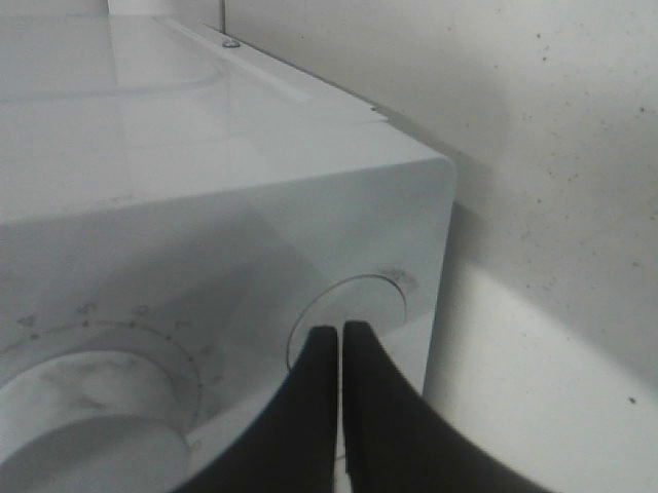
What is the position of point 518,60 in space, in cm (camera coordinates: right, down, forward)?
(4.6, -4.1, 12.6)

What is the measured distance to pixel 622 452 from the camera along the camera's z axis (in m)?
0.110

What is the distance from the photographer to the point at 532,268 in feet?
0.419

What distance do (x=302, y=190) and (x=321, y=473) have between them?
59 millimetres

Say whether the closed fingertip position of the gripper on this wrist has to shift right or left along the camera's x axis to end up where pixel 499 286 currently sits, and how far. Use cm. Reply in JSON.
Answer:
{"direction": "right", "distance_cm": 4.5}

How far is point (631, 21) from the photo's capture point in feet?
0.326

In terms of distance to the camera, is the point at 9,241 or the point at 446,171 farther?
the point at 446,171

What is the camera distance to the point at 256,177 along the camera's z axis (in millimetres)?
110

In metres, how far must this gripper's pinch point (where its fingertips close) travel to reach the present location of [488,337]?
0.051

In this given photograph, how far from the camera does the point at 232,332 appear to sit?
0.353ft

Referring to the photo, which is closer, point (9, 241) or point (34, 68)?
point (9, 241)

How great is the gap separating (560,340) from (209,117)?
0.344ft

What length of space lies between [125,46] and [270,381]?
157mm

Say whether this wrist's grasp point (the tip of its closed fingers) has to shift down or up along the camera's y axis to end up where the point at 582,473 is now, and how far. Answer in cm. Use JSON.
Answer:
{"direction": "down", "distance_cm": 2.6}

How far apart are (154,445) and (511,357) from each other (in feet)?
0.299

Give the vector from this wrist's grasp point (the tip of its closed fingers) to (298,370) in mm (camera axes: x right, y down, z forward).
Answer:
(-6, -5, -27)

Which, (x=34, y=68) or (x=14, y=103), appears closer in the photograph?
(x=14, y=103)

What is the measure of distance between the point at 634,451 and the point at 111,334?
0.353 ft

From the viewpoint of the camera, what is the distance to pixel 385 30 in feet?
0.584

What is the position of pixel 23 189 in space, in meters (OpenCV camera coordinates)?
(-0.055, -0.007, 0.094)

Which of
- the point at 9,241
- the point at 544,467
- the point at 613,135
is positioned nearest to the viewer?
the point at 9,241

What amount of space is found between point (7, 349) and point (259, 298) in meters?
0.045

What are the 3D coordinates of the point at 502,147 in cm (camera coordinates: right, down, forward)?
(4.4, -2.1, 13.3)

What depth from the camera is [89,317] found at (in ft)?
0.304

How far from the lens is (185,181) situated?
0.344 feet

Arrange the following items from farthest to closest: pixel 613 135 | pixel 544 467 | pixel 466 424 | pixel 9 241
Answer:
pixel 466 424 → pixel 544 467 → pixel 613 135 → pixel 9 241

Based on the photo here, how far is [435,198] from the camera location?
0.125 metres
